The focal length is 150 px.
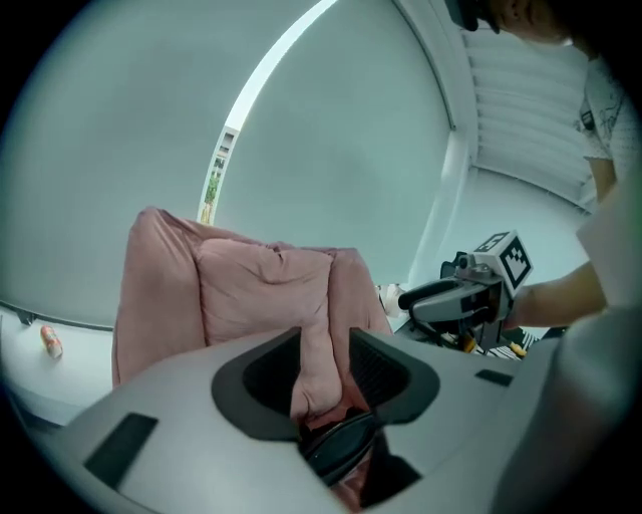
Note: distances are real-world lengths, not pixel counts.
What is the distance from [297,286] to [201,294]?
0.22 m

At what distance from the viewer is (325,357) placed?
40.6 centimetres

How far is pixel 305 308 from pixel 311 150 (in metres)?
0.49

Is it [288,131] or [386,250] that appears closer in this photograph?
[288,131]

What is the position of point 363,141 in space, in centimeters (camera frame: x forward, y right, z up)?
(53.7, 17.2, 49.0)

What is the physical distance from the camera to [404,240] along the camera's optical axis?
115.9 cm

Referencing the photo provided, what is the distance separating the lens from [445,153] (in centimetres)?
122.2

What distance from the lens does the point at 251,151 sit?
335 mm

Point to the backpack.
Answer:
[341, 447]

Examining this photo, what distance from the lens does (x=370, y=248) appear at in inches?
33.96

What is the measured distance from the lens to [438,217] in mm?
1371

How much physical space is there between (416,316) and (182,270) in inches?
14.28

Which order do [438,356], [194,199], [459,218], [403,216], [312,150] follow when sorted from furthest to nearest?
1. [459,218]
2. [403,216]
3. [312,150]
4. [194,199]
5. [438,356]

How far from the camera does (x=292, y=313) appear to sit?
373mm

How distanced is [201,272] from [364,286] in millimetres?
450

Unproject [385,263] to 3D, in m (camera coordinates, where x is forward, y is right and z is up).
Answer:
(1.066, 0.462, -0.049)

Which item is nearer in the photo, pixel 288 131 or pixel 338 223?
pixel 288 131

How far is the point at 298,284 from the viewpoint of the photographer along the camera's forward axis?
380 millimetres
